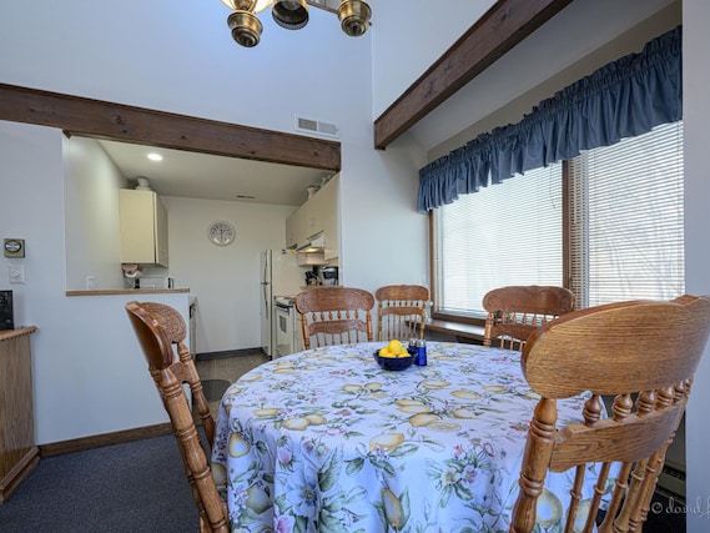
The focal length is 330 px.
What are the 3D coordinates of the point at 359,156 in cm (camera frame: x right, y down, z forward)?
(6, -102, 305)

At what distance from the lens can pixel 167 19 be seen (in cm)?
249

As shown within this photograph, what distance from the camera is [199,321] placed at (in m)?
4.76

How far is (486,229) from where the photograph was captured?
270 cm

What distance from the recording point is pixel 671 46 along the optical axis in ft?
4.51

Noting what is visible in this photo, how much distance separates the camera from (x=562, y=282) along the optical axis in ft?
6.68

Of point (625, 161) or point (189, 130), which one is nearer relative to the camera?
point (625, 161)

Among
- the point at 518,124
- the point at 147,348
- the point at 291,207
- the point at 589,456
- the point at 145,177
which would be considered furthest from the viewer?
the point at 291,207

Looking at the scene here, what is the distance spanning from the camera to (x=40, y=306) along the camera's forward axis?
85.5 inches

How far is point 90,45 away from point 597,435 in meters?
3.31

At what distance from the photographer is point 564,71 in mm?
1988

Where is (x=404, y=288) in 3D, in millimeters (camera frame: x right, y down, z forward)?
(368, 163, 2366)

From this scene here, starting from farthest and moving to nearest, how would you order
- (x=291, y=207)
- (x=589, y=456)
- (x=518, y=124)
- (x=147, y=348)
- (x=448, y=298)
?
1. (x=291, y=207)
2. (x=448, y=298)
3. (x=518, y=124)
4. (x=147, y=348)
5. (x=589, y=456)

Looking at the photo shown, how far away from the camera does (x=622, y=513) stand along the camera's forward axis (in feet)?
2.01

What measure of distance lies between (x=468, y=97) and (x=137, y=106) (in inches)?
95.7

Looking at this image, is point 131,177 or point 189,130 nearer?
point 189,130

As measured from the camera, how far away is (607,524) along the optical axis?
563mm

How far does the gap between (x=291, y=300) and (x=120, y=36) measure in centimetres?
250

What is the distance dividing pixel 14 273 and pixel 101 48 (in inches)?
62.7

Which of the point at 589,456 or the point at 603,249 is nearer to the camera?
the point at 589,456

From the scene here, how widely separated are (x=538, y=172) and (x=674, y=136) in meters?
0.78

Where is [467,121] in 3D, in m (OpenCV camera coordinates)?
(0.96, -1.23, 2.75)

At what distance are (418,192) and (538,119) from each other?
136cm
